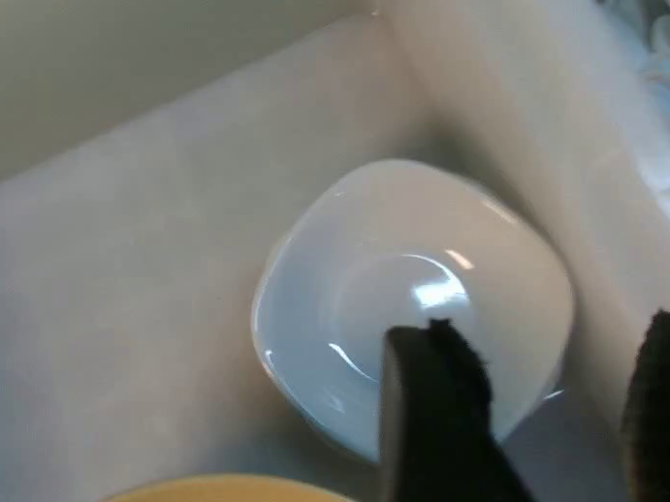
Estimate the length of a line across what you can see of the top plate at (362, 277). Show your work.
Real size ≈ 12.9 cm
Edges: (310, 420), (516, 214)
Size in the image = √((516 - 310)² + (420 - 214)²) = 291 px
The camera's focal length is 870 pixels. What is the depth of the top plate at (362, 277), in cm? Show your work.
Distance from the camera = focal length · real size / size in the image = 870 · 12.9 / 291 = 38.6 cm
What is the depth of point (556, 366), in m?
0.375
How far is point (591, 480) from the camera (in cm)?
40.9
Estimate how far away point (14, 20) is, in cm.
38.7
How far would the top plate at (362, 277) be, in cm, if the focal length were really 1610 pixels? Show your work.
Distance from the camera = focal length · real size / size in the image = 1610 · 12.9 / 291 = 71.4 cm
